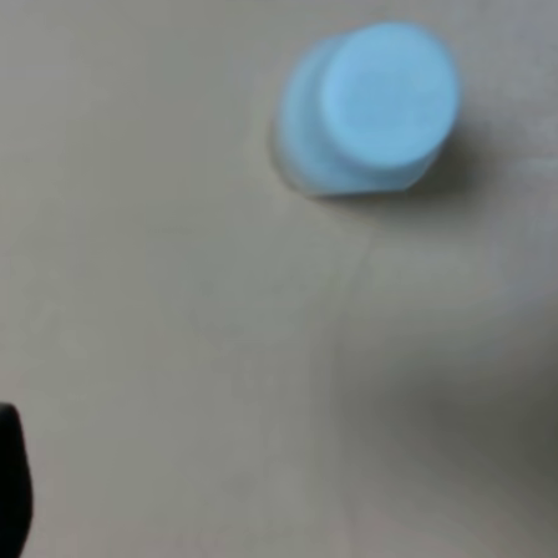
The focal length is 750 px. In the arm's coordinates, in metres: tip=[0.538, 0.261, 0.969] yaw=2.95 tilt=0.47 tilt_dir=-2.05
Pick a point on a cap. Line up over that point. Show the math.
Cap: pixel (386, 91)
Going straight down, the gripper lands at: (246, 347)
Offset right in the picture ≈ 0.025 m
Offset up in the picture ≈ 0.077 m
Picture right, in the arm's axes = (cos(yaw), sin(yaw)) = (cos(2.95), sin(2.95)) = (-0.982, 0.190)
Picture up, in the arm's axes = (-sin(yaw), cos(yaw)) = (-0.190, -0.982)
Move = offset right × picture right + offset up × picture up = 0.025 × (-0.982, 0.190) + 0.077 × (-0.190, -0.982) = (-0.039, -0.071) m
New position = tip + move = (0.538, 0.261) + (-0.039, -0.071) = (0.499, 0.190) m
Distance to move = √((-0.039)² + (-0.071)²) = 0.081 m
Lined up before moving (within 0.02 m)? 0.081 ≥ 0.02, so no
